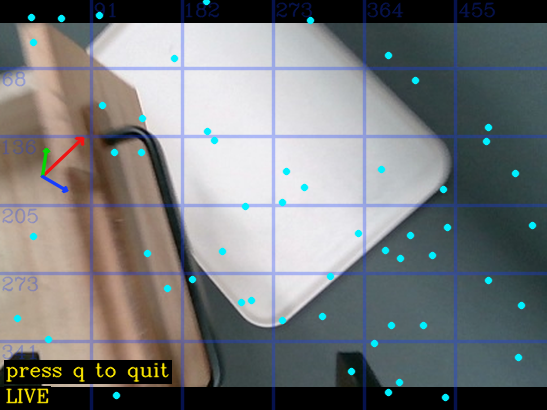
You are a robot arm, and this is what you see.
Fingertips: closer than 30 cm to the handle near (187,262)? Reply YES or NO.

YES

